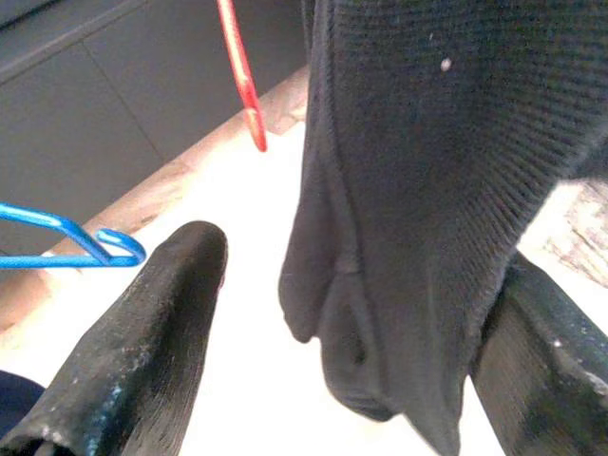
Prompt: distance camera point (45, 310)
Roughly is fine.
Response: around 88 cm

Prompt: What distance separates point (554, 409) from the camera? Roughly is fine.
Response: around 6 cm

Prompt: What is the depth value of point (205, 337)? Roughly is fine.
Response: around 8 cm

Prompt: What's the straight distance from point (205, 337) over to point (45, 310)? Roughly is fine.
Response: around 100 cm

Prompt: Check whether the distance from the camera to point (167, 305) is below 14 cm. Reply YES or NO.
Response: YES

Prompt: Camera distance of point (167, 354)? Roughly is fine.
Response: around 6 cm

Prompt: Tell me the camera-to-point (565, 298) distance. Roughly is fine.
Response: around 7 cm

